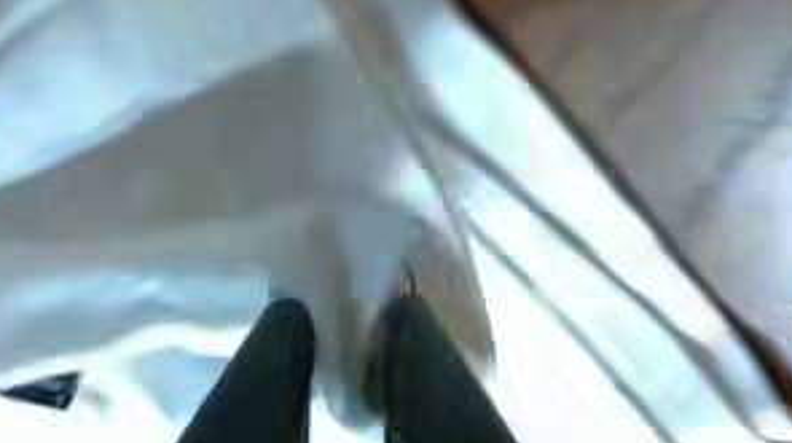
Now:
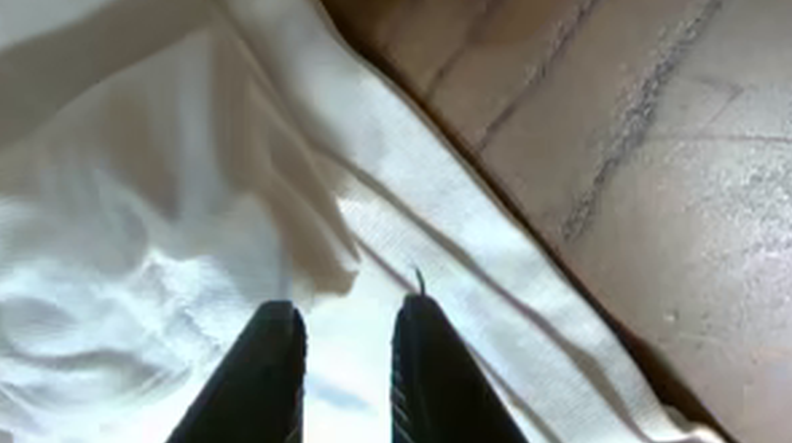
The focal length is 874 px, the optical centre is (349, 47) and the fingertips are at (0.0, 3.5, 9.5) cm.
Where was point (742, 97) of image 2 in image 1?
out of view
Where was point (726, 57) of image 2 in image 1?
out of view
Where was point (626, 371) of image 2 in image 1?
[741, 365]
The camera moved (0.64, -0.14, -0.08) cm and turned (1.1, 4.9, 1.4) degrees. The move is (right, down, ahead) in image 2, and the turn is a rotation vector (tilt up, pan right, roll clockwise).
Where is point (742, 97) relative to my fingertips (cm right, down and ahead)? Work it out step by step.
Match in image 1: out of view, so can't triangulate
Depth by eye ~ 11.4 cm
Right of the camera = (x - centre x) * depth / focal length = (742 - 349) * 11.4 / 874 = 5.1 cm
Down from the camera = (y - centre y) * depth / focal length = (97 - 47) * 11.4 / 874 = 0.7 cm
Offset = (right, down, depth) - fingertips = (5.1, 0.7, 11.4) - (0.0, 3.5, 9.5) = (5.1, -2.8, 1.9) cm
Would closing now pinch that exact spot? no
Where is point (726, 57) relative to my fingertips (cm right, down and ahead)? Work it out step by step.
Match in image 1: out of view, so can't triangulate
Depth by eye ~ 11.3 cm
Right of the camera = (x - centre x) * depth / focal length = (726 - 349) * 11.3 / 874 = 4.9 cm
Down from the camera = (y - centre y) * depth / focal length = (57 - 47) * 11.3 / 874 = 0.1 cm
Offset = (right, down, depth) - fingertips = (4.9, 0.1, 11.3) - (0.0, 3.5, 9.5) = (4.9, -3.4, 1.8) cm
Would closing now pinch that exact spot? no
